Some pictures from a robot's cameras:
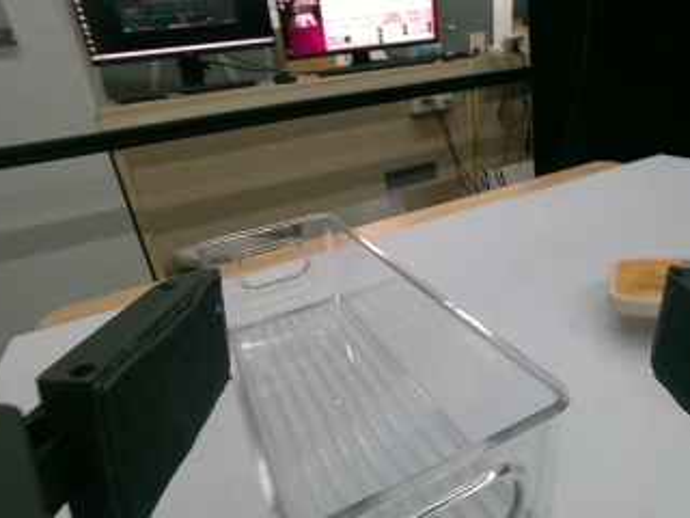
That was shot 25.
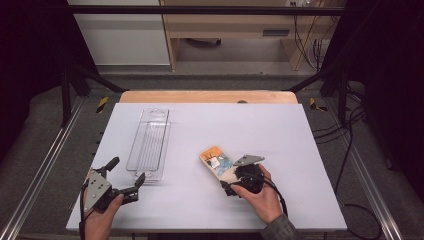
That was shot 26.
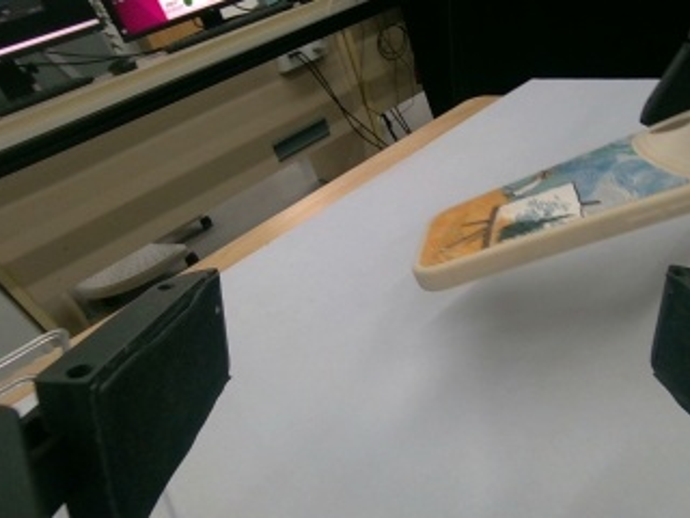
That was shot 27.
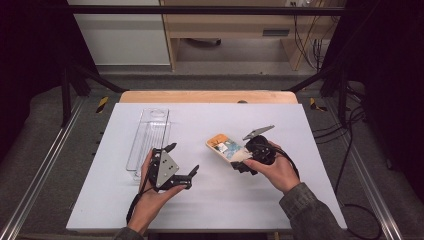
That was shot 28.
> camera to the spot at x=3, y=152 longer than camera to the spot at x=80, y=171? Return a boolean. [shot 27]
False
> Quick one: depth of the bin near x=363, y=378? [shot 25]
About 0.29 meters.
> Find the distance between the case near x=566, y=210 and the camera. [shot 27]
About 0.19 meters.
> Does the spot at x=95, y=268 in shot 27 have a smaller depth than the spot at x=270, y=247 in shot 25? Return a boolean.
False
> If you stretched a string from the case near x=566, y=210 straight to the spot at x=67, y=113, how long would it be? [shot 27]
About 1.31 meters.
